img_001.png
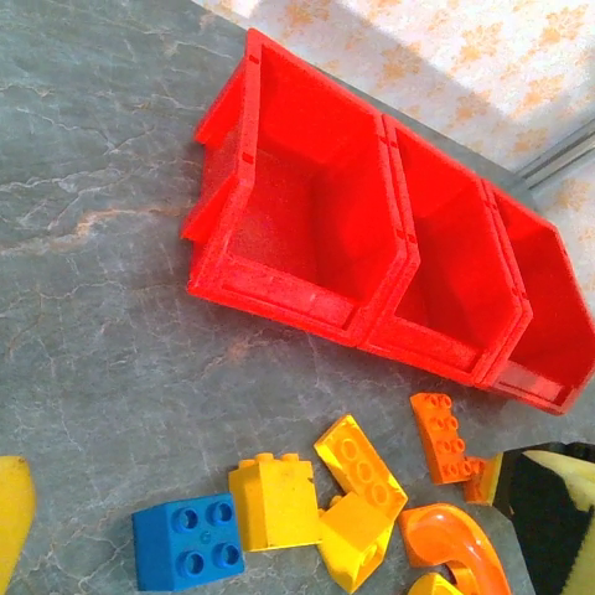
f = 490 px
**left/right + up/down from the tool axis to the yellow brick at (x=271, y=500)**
right 0.1in and down 4.4in

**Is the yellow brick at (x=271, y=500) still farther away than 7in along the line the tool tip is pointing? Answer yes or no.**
no

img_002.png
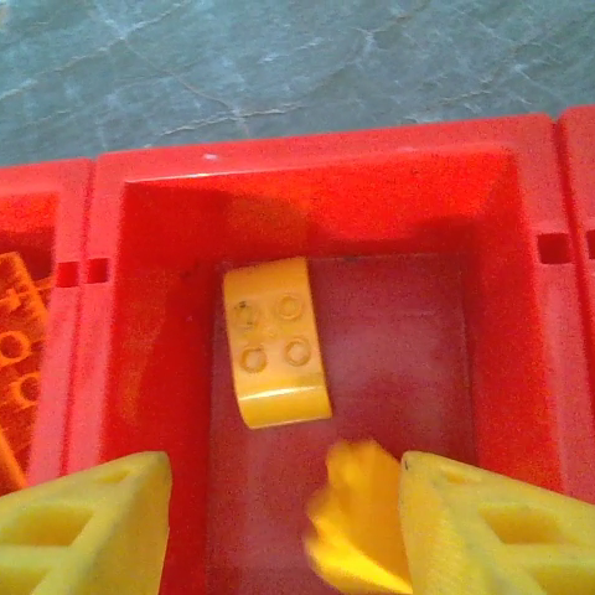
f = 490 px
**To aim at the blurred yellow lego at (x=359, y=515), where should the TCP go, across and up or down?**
right 0.9in and down 1.9in

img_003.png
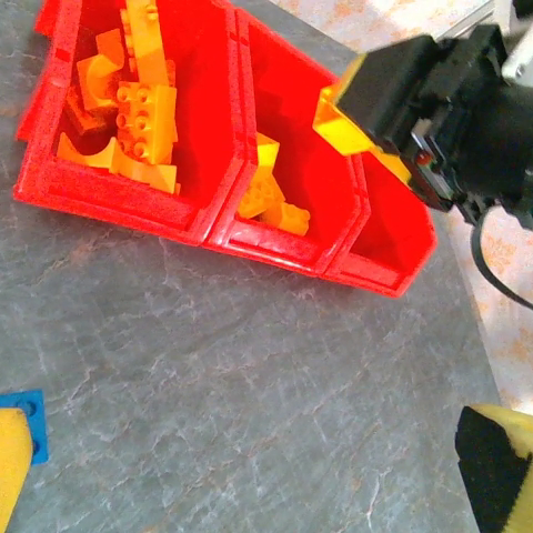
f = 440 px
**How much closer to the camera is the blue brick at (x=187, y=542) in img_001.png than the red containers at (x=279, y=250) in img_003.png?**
5.6in

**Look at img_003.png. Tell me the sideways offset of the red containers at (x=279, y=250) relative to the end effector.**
right 1.2in

